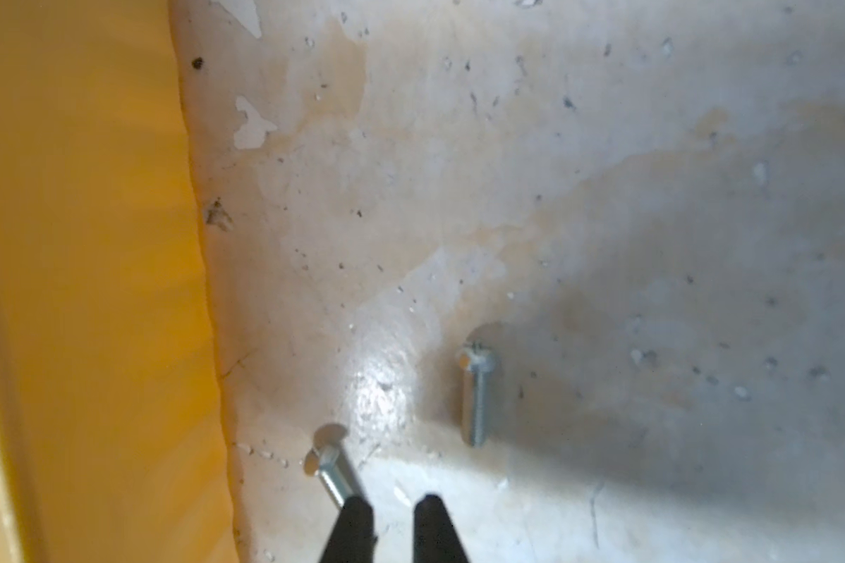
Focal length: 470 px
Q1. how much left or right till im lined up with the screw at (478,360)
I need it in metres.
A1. right: 0.025

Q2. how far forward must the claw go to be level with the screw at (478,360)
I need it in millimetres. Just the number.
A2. 25

